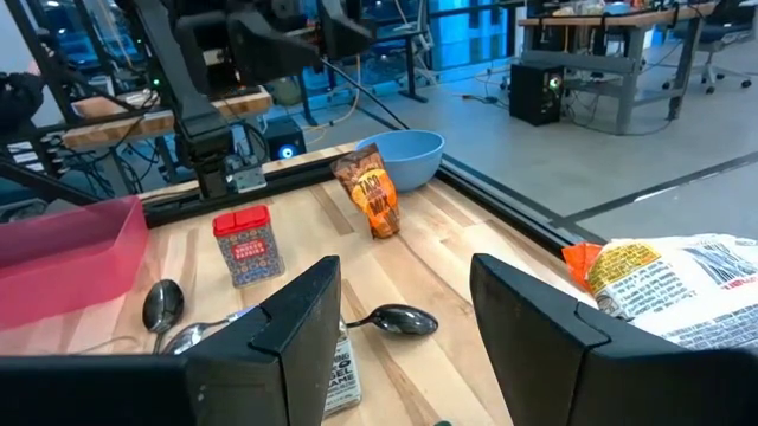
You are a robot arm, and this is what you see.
Question: Operator question: is the small orange-brown packet near [359, 170] to the gripper's left in this view?
Answer: yes

Question: Along the approach vector, what's the offset from the TCP to the small orange-brown packet near [359, 170]? Measure in cm.
Answer: 39.9 cm

